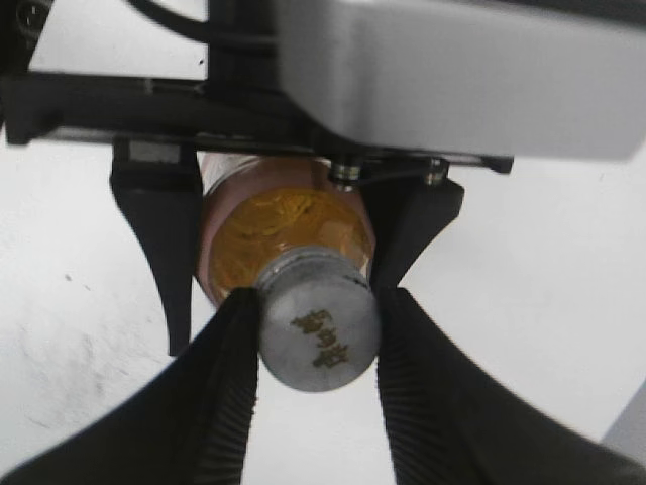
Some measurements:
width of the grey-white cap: 0.026 m
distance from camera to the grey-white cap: 0.108 m
